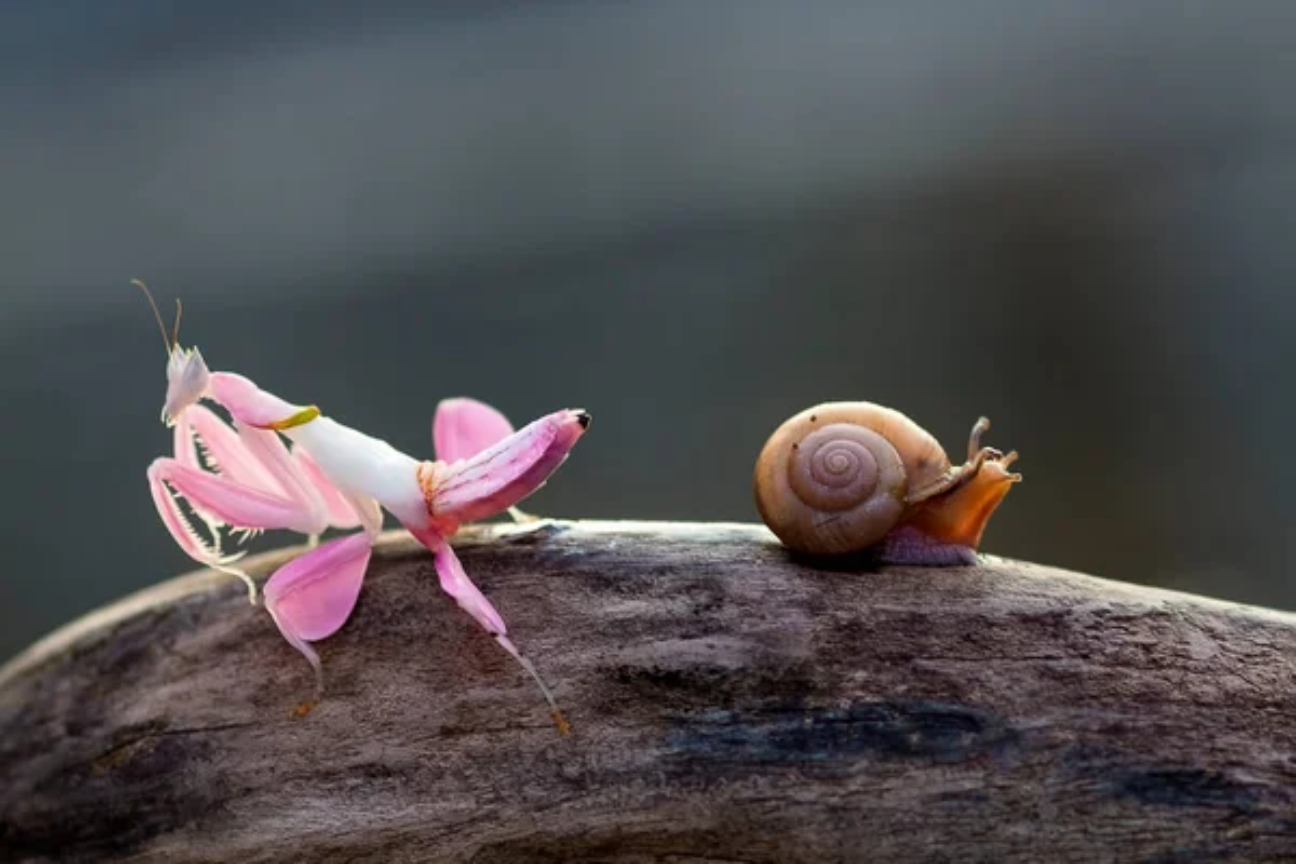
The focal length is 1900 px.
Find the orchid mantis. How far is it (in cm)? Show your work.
Pixel: (335, 491)
Edges: (154, 461), (517, 513)
Span in pixels = sqrt((517 - 154)^2 + (513 - 461)^2) = 367 px
Actual span: about 3.0 cm
Distance from the camera = focal length * actual span / span in pixels = 1900 * 3.0 / 367 = 15.5 cm
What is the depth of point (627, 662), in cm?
14.7
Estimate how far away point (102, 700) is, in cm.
15.9
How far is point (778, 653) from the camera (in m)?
0.146
